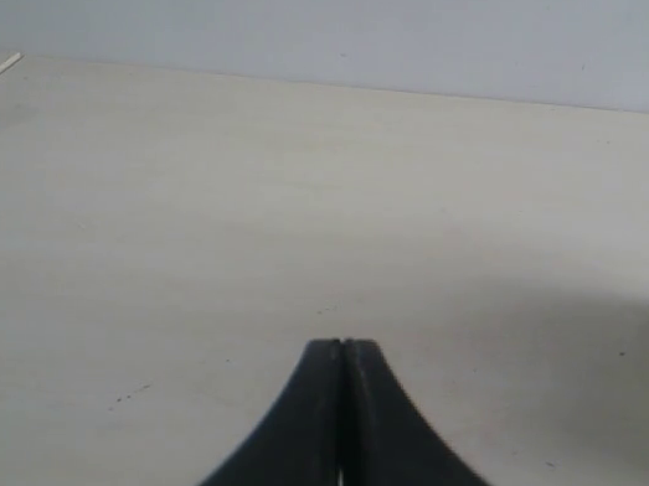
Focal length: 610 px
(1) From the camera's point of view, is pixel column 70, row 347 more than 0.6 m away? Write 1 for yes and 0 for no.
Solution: 0
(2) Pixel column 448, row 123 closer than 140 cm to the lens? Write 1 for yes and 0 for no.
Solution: 1
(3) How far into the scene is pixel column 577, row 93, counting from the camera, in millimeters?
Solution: Around 640 mm.
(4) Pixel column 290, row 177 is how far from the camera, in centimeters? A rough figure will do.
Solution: Roughly 49 cm from the viewpoint.
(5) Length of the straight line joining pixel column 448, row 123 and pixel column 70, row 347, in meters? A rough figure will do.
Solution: The distance is about 0.40 m.
